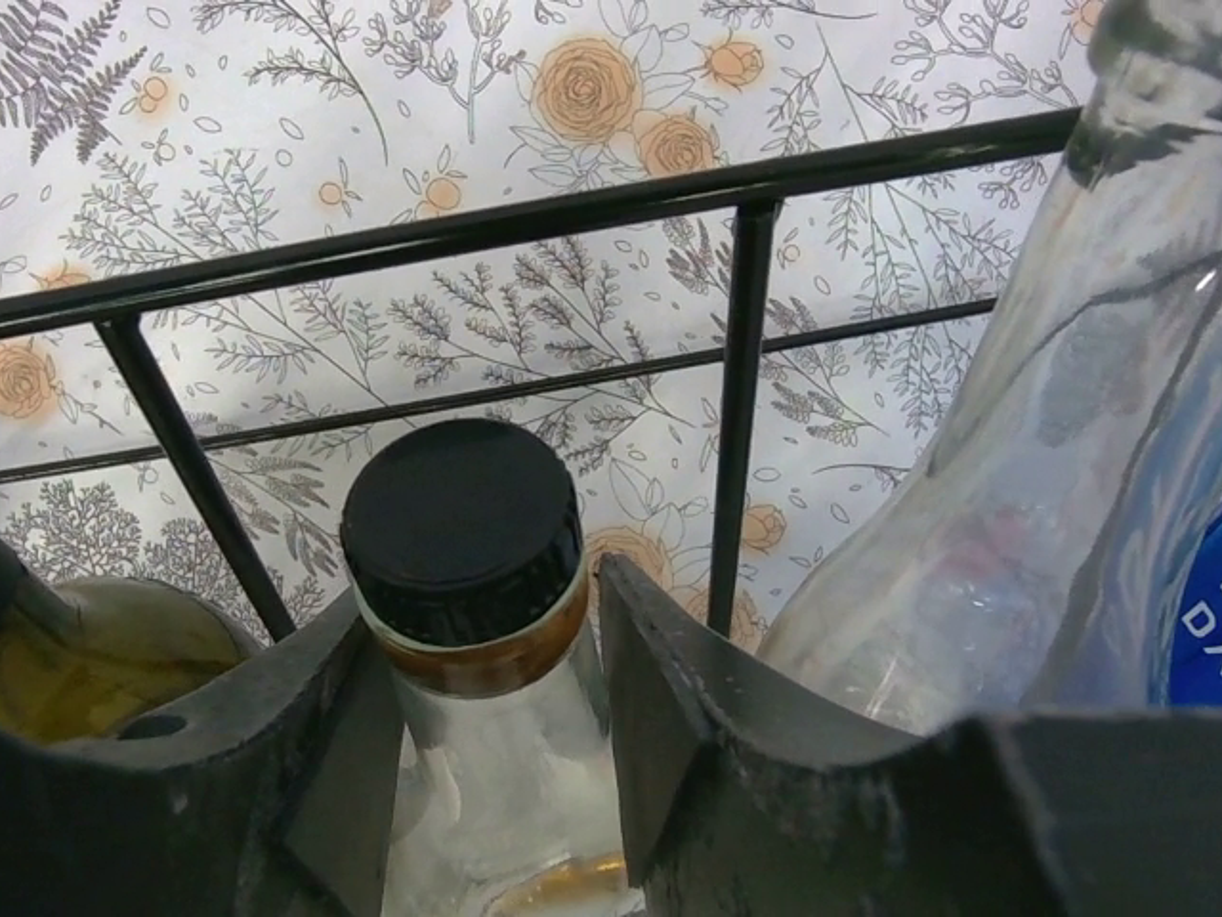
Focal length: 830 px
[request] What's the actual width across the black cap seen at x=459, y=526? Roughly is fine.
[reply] 3 cm
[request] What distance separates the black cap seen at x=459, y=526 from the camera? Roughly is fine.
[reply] 10 cm
